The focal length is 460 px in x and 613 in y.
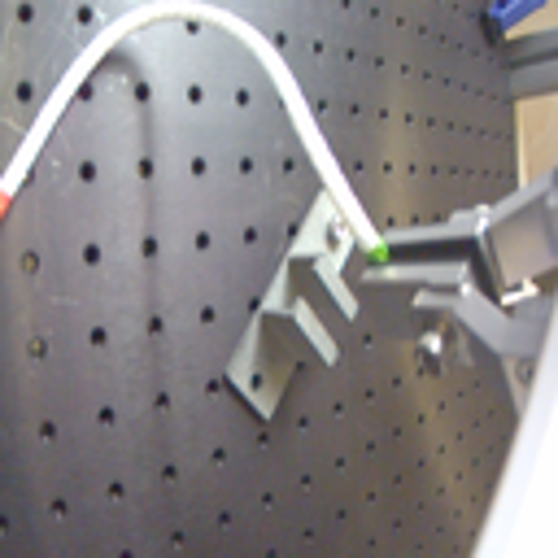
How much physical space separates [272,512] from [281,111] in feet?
0.50

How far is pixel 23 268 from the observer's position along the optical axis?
16.8 centimetres

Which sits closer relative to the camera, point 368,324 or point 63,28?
point 63,28

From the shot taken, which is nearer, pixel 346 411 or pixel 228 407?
pixel 228 407

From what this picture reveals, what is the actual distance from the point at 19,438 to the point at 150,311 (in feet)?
0.22

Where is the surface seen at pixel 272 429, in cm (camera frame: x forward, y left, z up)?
(22.4, 0.5, -5.5)

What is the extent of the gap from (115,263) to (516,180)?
35.5 centimetres

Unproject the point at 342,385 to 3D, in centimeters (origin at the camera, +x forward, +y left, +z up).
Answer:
(25.2, -3.3, -4.3)

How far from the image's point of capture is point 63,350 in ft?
0.54

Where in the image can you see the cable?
(250, 37)

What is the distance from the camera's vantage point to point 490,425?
0.36 metres

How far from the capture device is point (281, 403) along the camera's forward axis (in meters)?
0.23

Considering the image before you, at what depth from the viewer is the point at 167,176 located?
189mm

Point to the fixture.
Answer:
(316, 333)

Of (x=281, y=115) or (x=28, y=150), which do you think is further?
(x=281, y=115)

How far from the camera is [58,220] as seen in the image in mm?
161

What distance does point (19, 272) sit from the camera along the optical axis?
6.01 inches

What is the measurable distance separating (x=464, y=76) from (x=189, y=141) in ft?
0.78

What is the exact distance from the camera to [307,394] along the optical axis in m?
0.24
